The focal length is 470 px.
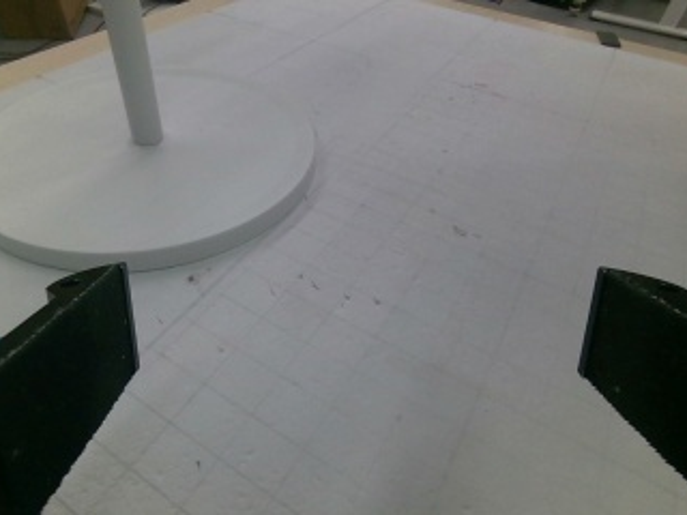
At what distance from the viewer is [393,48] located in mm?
462

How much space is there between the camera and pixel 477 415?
0.189m

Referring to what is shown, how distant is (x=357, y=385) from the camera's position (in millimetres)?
192

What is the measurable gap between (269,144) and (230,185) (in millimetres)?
49

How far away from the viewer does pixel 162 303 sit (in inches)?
8.25

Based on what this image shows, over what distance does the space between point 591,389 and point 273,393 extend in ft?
0.439

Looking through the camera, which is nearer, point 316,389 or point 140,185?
point 316,389

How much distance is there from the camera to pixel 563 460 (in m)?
0.180

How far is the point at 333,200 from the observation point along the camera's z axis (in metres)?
0.277

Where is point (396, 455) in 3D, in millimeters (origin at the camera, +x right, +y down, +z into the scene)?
(19, 73, 173)

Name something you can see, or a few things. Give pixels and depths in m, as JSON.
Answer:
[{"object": "stand", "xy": [138, 170], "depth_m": 0.262}]

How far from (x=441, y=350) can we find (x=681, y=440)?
0.131 m

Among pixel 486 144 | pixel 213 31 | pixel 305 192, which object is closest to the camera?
pixel 305 192

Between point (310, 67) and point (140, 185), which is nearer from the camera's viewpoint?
point (140, 185)

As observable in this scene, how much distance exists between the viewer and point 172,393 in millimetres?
179

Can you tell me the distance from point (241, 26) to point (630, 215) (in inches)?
15.39

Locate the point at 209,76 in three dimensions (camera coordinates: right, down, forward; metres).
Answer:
(-0.105, -0.141, 0.355)

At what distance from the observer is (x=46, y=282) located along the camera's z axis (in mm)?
210
